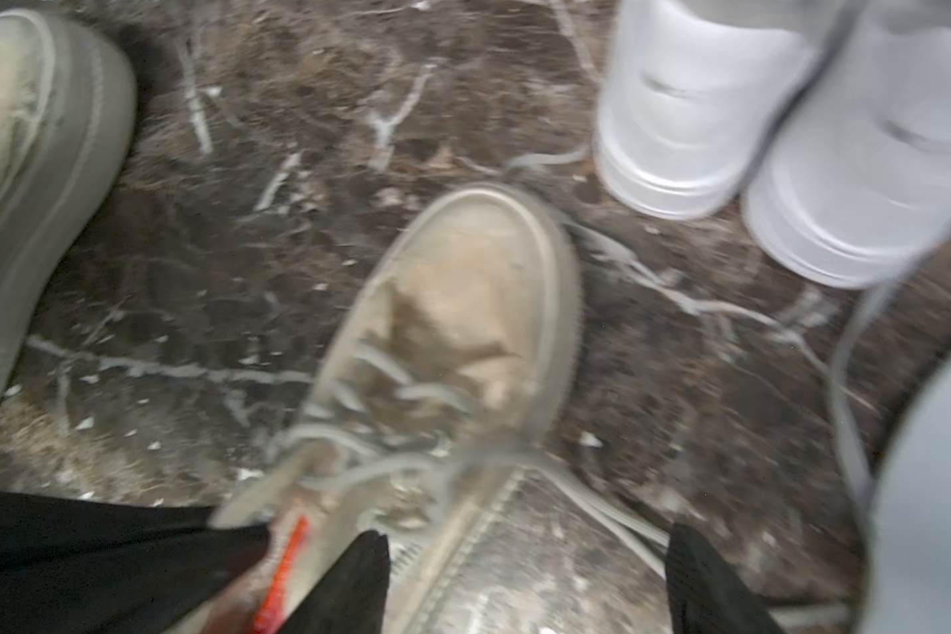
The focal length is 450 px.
Prompt: left/right + up/down from the gripper axis to the shoe at [10, 139]
I need it in mm.
Response: left by 267 / up by 52

Prompt: How much further along its pointing direction must the tool tip go to reach the level of the shoe at [10, 139]? I need it in mm. Leave out the unit.
Response: 177

